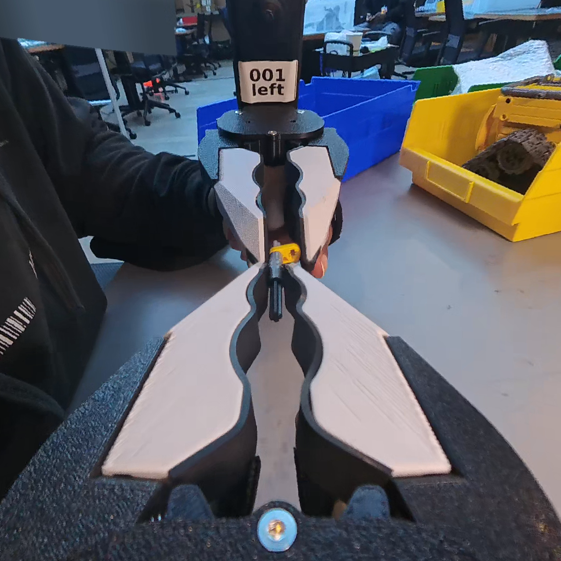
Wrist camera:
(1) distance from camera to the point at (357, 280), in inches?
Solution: 13.2 in.
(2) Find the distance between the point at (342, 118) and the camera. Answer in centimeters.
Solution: 45.2 cm.
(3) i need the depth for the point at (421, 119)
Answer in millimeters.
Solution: 469 mm.
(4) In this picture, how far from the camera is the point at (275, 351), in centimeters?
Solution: 26.8 cm.
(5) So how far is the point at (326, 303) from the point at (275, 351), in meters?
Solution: 0.167 m.
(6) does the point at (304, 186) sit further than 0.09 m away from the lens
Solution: Yes.
